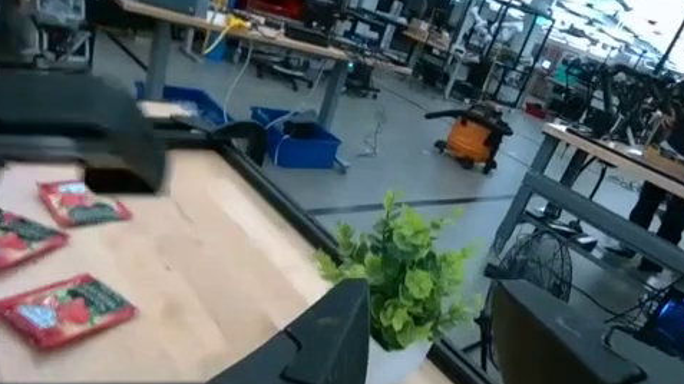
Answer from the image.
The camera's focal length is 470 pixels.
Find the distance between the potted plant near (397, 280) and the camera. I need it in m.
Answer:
0.31 meters
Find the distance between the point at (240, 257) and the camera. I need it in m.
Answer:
0.49 meters
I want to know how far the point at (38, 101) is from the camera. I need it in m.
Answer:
0.16 meters
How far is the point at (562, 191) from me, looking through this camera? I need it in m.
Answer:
2.33 meters
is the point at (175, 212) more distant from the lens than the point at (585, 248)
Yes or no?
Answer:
no
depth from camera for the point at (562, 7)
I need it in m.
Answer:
4.19 meters
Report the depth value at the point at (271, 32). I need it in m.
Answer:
2.43 meters
